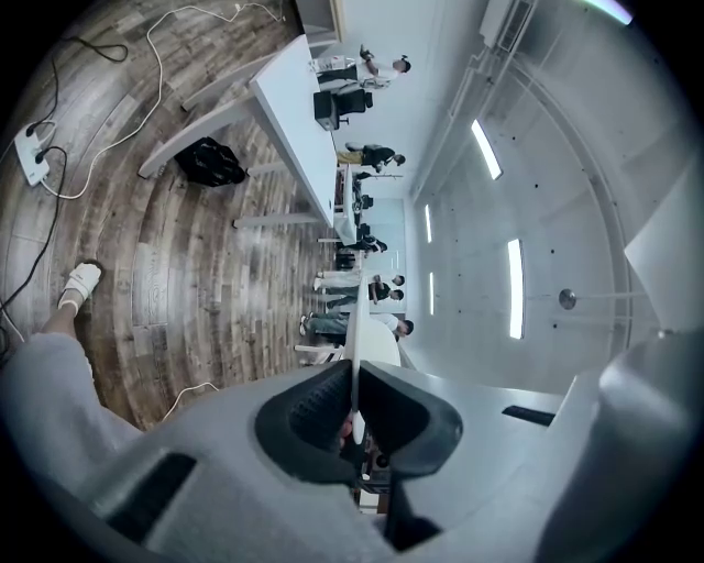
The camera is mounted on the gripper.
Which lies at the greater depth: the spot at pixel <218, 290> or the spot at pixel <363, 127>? Probably the spot at pixel <363, 127>.
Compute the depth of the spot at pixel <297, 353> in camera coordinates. It's about 2.13 m away.
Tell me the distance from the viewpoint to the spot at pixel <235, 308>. That's 1.09 m.
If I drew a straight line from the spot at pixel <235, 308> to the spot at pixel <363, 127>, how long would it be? That's roughly 4.52 m.
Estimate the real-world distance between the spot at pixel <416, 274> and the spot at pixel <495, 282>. I get 2.56 m.
